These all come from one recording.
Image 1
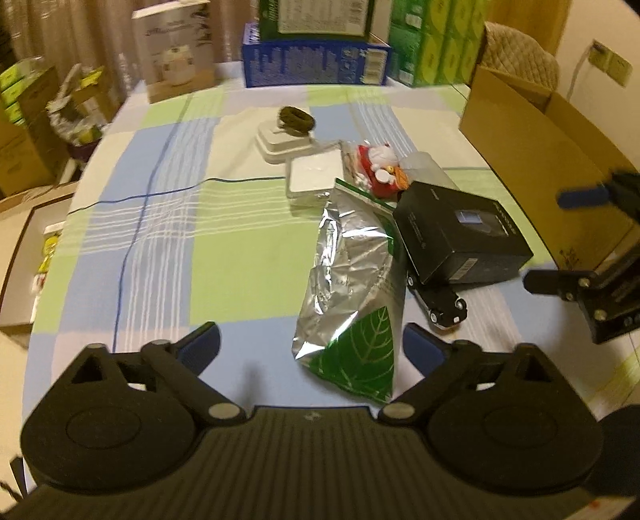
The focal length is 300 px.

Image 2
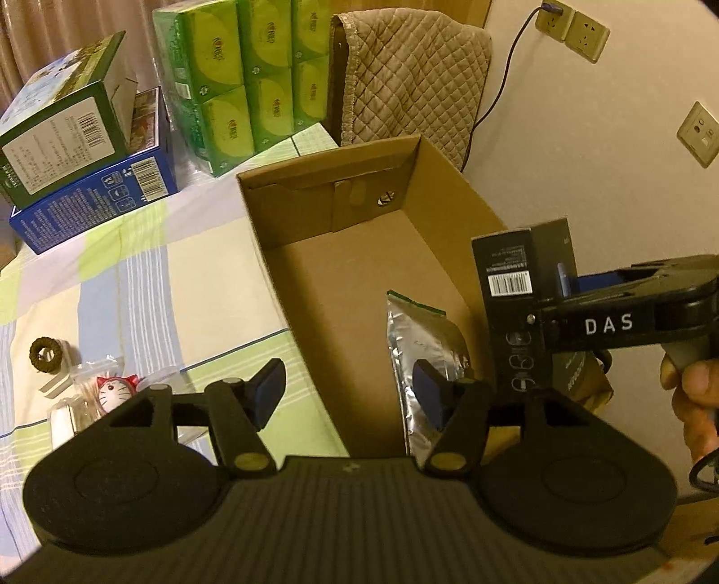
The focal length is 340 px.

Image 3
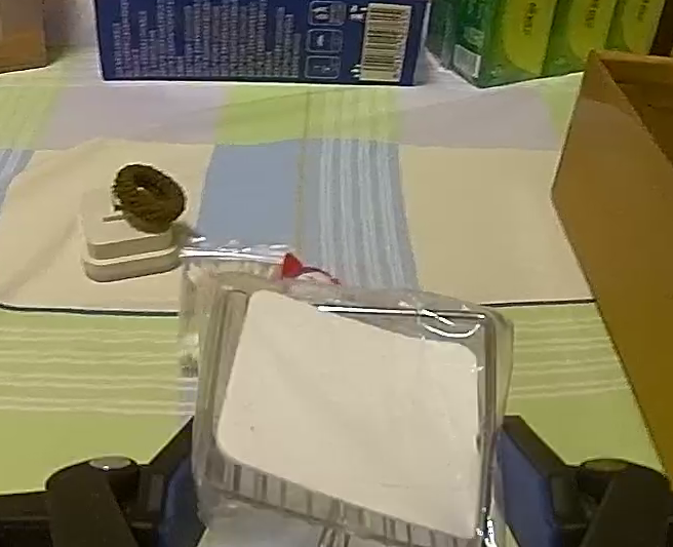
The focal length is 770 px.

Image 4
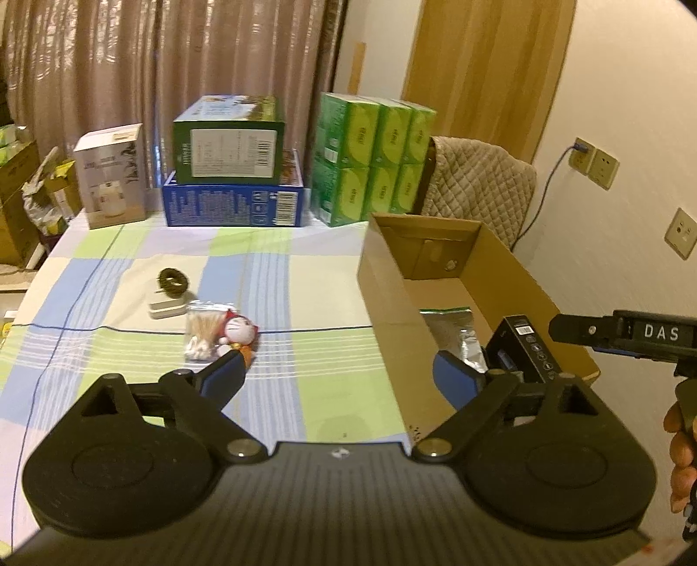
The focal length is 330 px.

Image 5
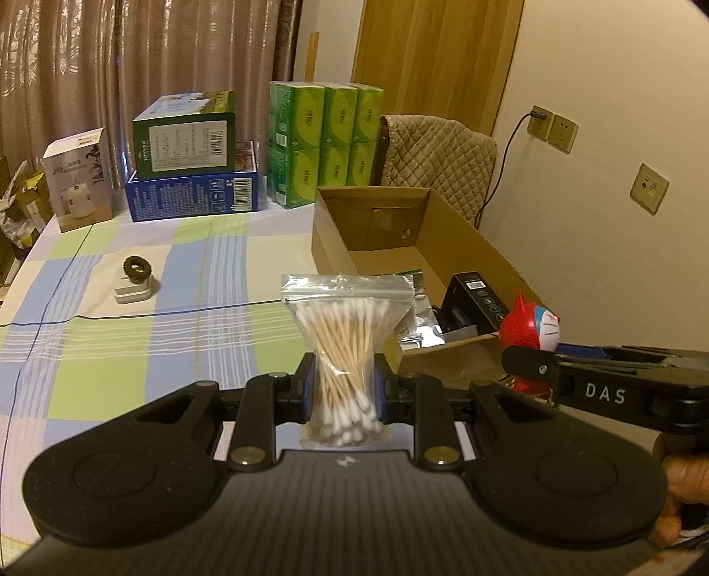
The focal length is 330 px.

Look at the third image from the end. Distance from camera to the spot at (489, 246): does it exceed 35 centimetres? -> Yes
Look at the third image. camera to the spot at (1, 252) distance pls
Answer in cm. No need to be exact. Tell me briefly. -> Roughly 47 centimetres from the viewpoint.
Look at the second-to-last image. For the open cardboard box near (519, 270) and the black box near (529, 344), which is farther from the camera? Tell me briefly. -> The open cardboard box is further.
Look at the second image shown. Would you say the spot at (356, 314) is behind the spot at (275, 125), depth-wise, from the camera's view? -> No
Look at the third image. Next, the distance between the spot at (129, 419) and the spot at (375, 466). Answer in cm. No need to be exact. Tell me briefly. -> Looks like 29 centimetres.
